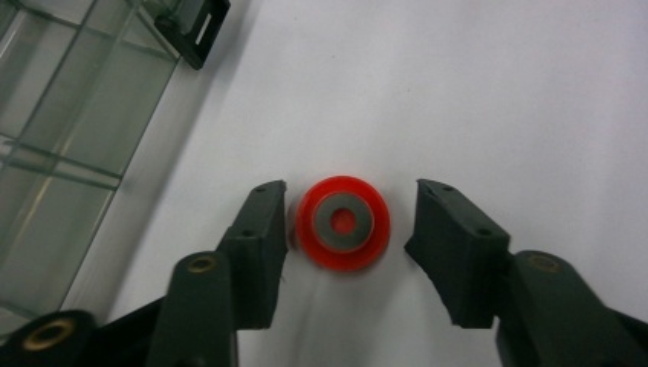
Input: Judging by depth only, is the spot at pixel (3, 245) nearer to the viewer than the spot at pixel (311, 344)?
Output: Yes
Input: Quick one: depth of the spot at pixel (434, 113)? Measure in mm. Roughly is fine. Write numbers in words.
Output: One hundred sixteen millimetres
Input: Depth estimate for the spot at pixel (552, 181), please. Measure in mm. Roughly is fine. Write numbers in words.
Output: One hundred twelve millimetres
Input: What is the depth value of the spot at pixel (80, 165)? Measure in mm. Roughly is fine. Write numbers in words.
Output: Ninety millimetres
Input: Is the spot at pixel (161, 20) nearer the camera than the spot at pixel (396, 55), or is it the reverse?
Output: The spot at pixel (161, 20)
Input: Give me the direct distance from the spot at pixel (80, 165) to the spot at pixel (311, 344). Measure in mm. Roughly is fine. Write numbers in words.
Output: Eighty-five millimetres
